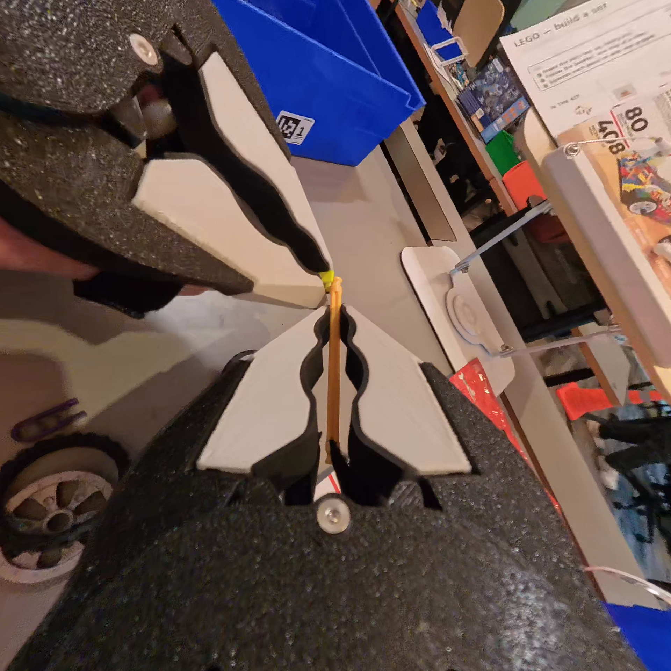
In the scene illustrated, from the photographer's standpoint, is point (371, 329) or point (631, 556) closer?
point (371, 329)

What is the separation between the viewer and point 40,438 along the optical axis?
0.414ft

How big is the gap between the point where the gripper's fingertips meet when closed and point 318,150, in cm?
25.4

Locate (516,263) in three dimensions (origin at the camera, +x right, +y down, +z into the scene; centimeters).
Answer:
(78.9, -31.5, 122.8)

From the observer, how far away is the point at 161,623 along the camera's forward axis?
0.040 meters

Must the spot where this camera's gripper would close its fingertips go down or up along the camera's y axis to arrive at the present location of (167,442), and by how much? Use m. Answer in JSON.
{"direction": "down", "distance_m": 0.041}

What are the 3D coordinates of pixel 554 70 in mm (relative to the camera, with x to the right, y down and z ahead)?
(218, -264, 280)

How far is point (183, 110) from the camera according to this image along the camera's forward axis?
8.9 cm

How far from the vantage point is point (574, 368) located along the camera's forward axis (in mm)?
3408

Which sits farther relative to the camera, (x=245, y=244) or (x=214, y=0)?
(x=214, y=0)

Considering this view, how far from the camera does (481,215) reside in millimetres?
2960

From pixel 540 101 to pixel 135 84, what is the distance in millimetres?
369

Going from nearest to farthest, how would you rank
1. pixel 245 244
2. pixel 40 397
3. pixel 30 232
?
1. pixel 30 232
2. pixel 245 244
3. pixel 40 397

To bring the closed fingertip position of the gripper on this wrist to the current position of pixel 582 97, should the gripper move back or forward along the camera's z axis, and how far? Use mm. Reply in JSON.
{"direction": "forward", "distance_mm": 122}

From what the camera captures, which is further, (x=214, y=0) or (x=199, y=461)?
(x=214, y=0)

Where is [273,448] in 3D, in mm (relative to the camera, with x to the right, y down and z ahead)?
(-15, 27, 67)

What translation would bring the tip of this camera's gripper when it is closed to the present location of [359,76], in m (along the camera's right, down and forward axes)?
(0.020, -0.207, 0.089)

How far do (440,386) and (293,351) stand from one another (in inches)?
1.96

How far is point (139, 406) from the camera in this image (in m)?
0.152

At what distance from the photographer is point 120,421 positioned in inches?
5.72

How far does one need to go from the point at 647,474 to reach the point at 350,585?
17.163 ft

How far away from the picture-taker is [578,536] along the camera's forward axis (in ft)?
1.229

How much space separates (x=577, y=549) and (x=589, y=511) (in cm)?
8.6

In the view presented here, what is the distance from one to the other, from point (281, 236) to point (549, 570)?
130 millimetres

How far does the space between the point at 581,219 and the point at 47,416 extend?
0.405m

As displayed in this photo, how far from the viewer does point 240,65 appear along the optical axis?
98mm

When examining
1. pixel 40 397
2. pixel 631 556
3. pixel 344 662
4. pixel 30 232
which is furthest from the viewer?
pixel 631 556
